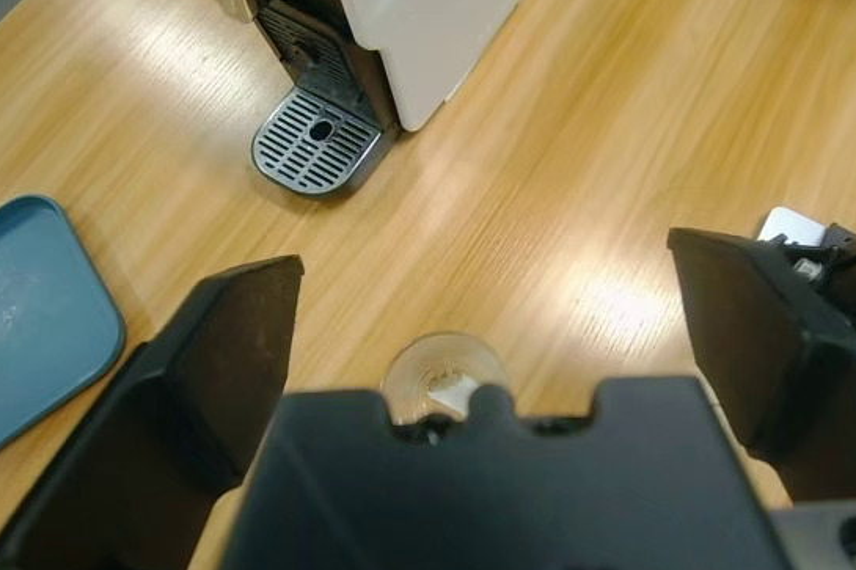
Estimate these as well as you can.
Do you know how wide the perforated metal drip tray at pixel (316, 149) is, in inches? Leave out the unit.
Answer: 3.4
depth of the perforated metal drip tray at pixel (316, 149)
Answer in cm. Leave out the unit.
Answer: 35.3
